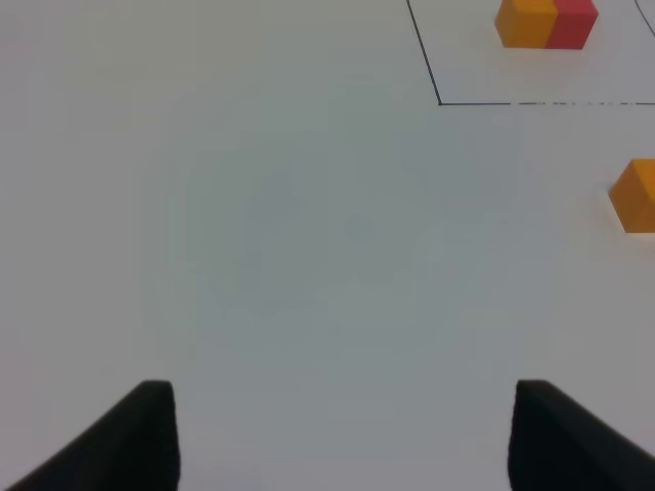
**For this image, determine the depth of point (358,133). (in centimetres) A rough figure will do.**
42 cm.

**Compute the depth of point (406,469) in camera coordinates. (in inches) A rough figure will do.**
11 in.

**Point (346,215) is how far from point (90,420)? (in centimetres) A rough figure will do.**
18 cm.

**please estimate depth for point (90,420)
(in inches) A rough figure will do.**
11 in.

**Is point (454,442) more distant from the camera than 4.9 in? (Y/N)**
Y.

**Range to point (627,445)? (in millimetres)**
95 mm.

